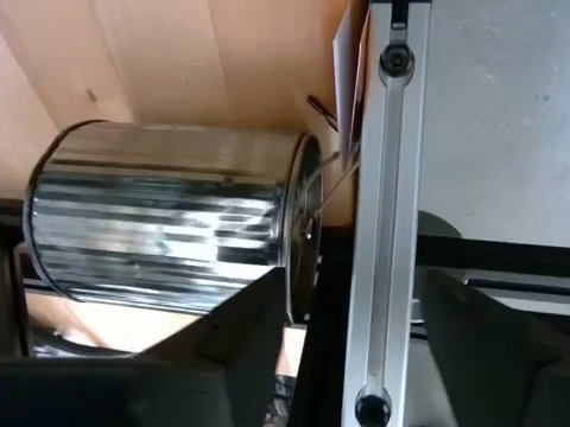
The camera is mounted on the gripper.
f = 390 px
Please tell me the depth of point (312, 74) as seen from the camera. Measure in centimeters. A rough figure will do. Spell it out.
Fifteen centimetres.
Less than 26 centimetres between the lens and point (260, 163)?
Yes.
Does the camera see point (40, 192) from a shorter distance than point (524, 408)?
No.
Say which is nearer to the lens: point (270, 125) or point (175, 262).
Point (175, 262).
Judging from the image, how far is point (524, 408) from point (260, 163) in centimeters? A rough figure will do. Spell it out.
Ten centimetres.
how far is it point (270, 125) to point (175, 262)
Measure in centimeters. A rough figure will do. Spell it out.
Seven centimetres.
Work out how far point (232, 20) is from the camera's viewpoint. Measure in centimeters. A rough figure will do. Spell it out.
Fourteen centimetres.
